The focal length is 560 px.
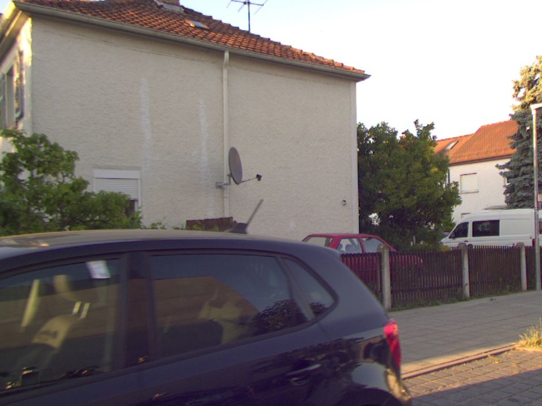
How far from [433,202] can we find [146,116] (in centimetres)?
896

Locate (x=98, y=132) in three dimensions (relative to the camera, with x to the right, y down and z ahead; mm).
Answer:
(-3534, -1398, 11961)

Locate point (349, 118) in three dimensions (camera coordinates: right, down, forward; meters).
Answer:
(2.26, -2.30, 15.78)

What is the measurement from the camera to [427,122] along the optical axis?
16994mm

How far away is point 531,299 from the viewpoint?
11.2 metres

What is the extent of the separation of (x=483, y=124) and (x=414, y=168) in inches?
1082

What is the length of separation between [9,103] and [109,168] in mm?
3615

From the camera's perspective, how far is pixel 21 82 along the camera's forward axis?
12.2 m

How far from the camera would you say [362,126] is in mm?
18734

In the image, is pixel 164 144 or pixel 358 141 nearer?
pixel 164 144

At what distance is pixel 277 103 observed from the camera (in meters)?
14.4

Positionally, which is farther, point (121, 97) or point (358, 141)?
point (358, 141)

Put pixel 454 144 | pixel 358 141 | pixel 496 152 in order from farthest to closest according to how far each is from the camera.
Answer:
pixel 454 144 > pixel 496 152 > pixel 358 141

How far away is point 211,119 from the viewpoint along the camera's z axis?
43.9 ft

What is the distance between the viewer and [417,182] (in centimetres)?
1611

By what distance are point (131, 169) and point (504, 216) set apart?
18.0 m

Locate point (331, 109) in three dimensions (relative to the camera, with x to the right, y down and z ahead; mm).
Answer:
(1679, -2486, 15418)

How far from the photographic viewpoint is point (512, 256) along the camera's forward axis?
1314 cm

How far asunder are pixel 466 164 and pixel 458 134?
255 inches

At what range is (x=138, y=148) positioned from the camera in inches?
489

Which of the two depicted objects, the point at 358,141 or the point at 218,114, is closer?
the point at 218,114

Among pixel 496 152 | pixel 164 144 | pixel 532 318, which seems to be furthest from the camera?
pixel 496 152

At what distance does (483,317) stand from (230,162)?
638 centimetres
